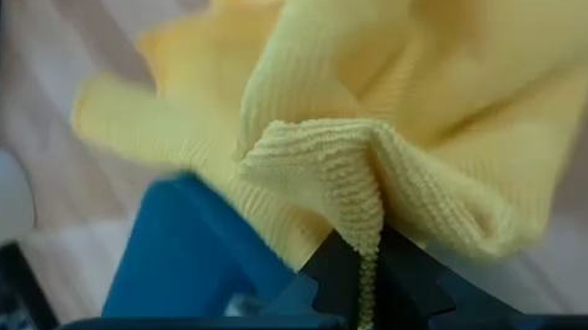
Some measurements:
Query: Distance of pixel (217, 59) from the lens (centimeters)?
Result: 17 cm.
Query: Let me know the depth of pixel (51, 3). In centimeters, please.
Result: 30 cm.
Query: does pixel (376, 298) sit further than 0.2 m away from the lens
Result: Nope.
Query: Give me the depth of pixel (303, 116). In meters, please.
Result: 0.11 m.
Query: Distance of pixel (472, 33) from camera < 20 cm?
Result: Yep.
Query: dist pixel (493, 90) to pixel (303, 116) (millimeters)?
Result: 57 mm.
